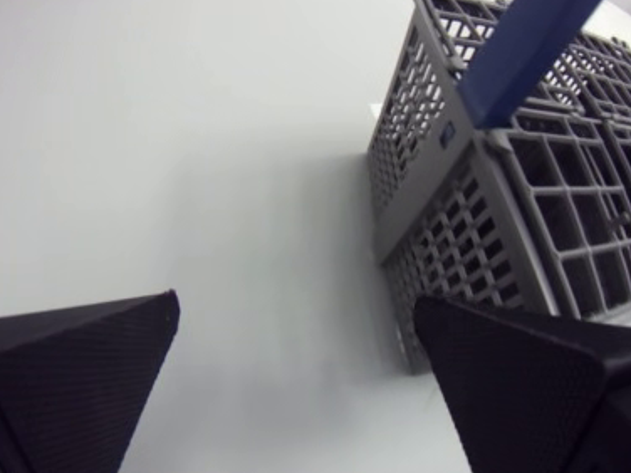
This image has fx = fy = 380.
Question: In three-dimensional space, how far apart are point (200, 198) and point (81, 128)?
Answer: approx. 111 mm

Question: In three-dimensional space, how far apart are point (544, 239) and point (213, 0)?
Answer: approx. 343 mm

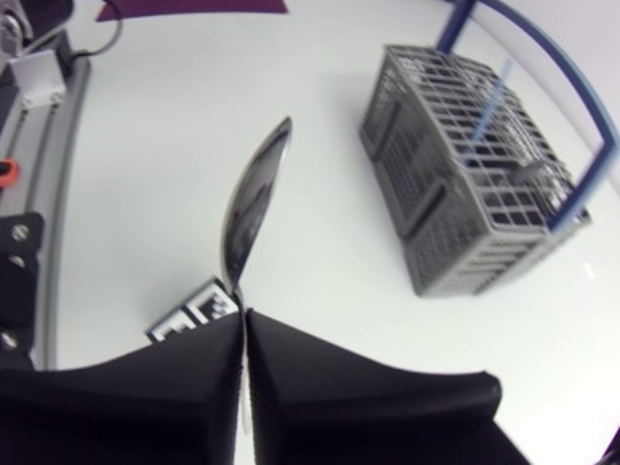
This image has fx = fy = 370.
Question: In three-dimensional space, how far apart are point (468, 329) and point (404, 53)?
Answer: approx. 271 mm

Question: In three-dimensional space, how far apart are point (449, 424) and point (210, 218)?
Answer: approx. 302 mm

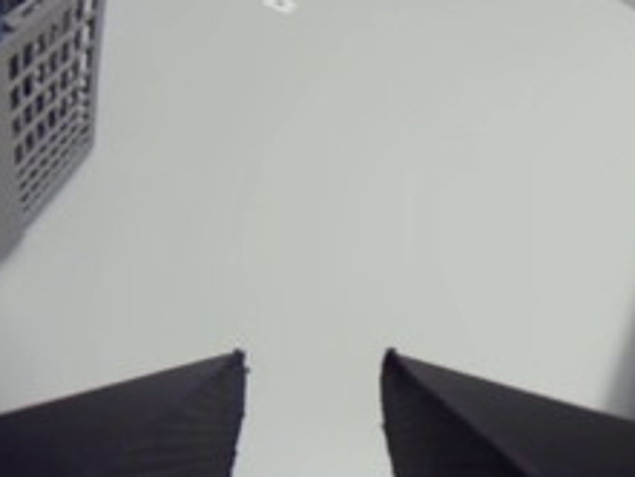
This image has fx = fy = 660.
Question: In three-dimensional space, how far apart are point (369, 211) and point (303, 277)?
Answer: approx. 55 mm

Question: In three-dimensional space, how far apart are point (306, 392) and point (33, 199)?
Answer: approx. 142 mm

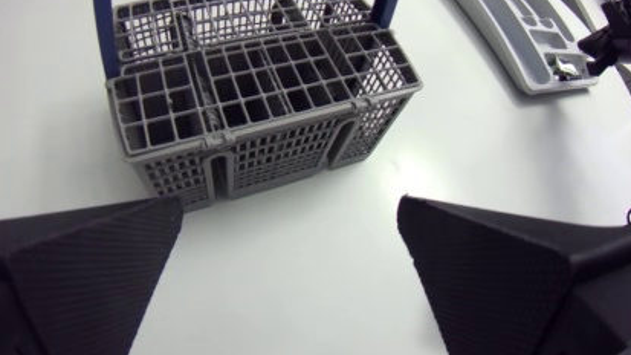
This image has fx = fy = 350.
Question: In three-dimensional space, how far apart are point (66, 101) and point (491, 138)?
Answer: approx. 513 mm

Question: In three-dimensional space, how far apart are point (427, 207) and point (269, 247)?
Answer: approx. 222 mm

